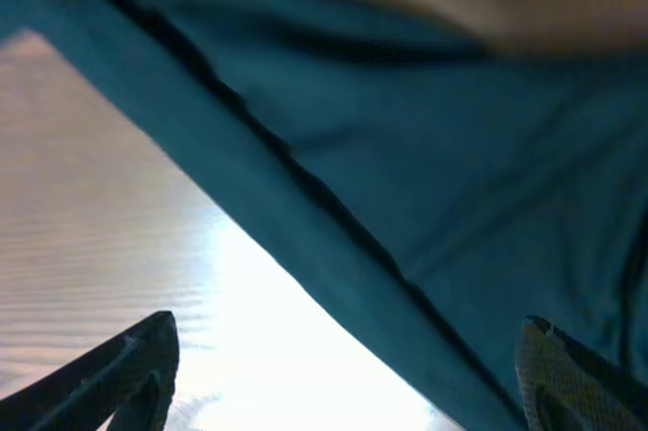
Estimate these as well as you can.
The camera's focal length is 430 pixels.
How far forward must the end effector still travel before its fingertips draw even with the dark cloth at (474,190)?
11.6 cm

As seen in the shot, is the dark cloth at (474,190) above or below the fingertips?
above

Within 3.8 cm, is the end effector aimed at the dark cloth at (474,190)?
no

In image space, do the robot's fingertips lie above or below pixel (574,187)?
below

